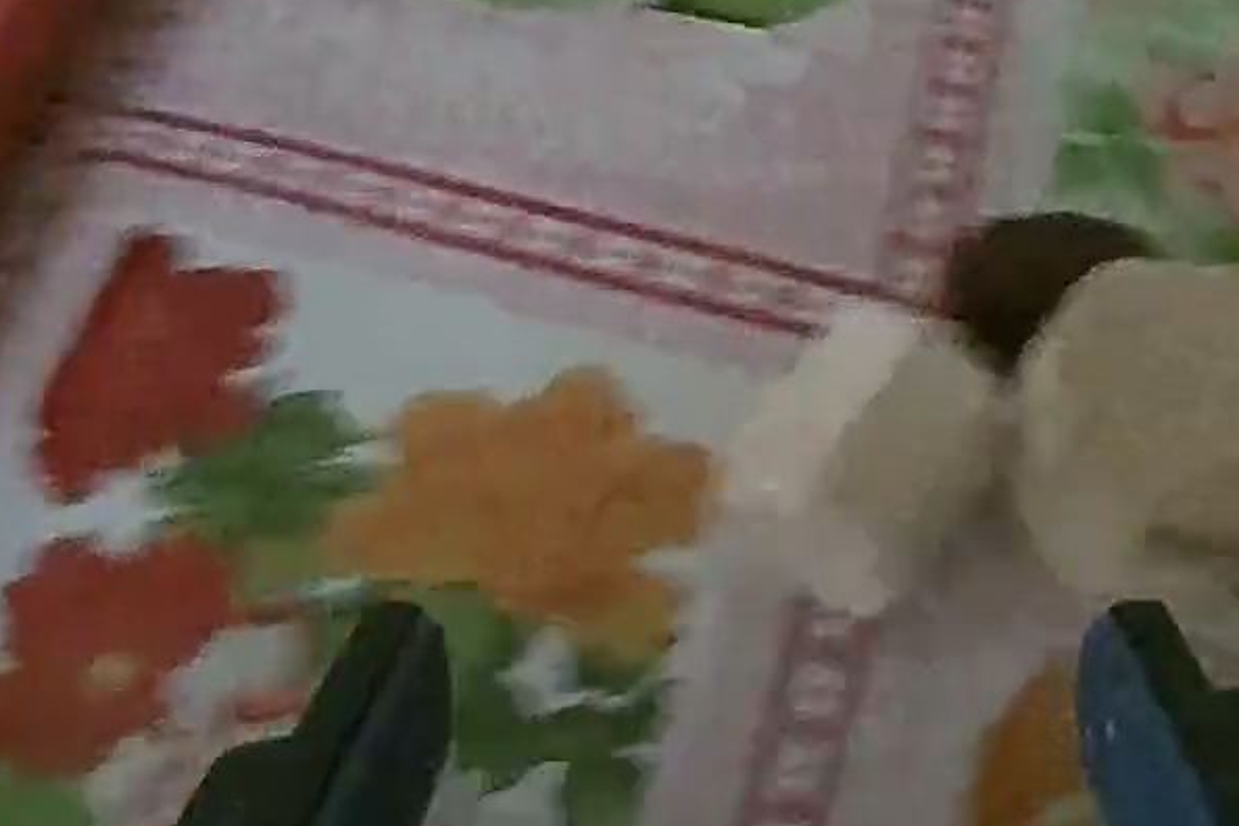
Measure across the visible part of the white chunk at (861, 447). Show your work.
Real size: about 2.4 cm
Endpoints: (782, 377), (952, 527)
Apparent size = sqrt((952 - 782)^2 + (527 - 377)^2) = 227 px
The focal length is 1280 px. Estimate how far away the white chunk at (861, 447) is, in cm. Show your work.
Distance from the camera = focal length * real size / apparent size = 1280 * 2.4 / 227 = 13.5 cm
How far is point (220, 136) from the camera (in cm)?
17.3
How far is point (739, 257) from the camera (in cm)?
16.9
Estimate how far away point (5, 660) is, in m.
0.131
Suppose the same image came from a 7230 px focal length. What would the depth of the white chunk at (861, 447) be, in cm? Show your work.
Distance from the camera = focal length * real size / apparent size = 7230 * 2.4 / 227 = 76.4 cm
